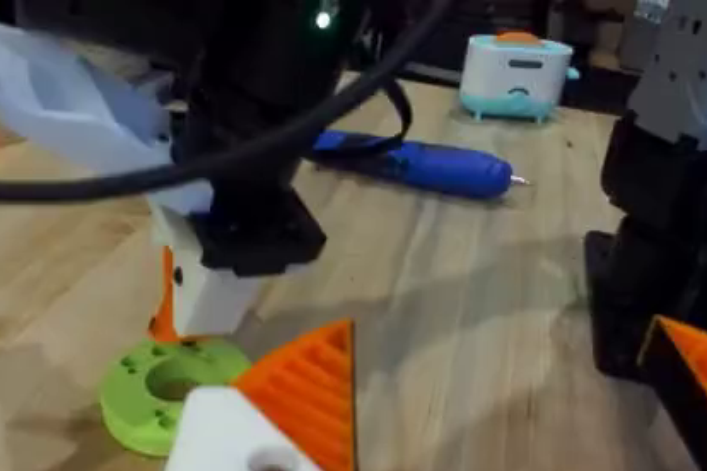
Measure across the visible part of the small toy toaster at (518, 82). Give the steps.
Physical size ≈ 10.3 cm
Edge pixels: (517, 115), (521, 33)
Size in pixels = sqrt((521 - 517)^2 + (115 - 33)^2) = 82 px
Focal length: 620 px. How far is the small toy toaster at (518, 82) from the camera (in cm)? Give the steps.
Depth = focal length * physical size / size in pixels = 620 * 10.3 / 82 = 77.9 cm
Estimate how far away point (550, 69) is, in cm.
80.3
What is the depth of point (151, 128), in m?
0.261
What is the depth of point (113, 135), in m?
0.228
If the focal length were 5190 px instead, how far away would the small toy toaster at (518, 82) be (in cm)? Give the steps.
Depth = focal length * physical size / size in pixels = 5190 * 10.3 / 82 = 651.9 cm
